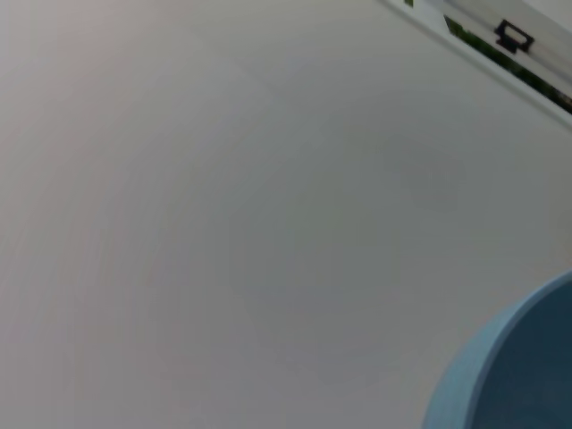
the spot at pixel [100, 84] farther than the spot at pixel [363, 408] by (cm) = 15.0
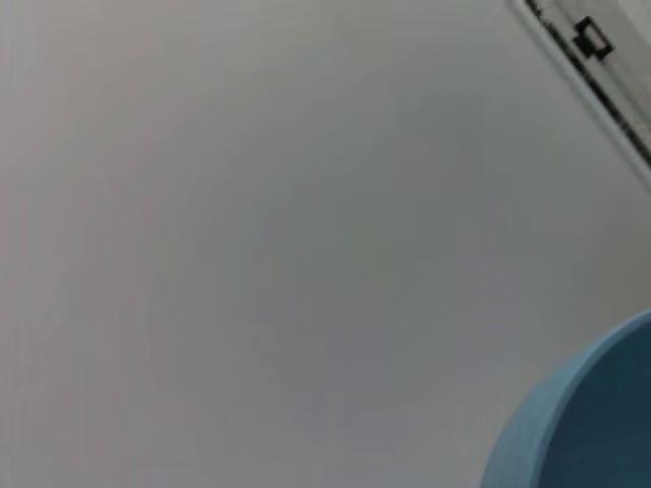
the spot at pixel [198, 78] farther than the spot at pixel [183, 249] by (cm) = 8.6
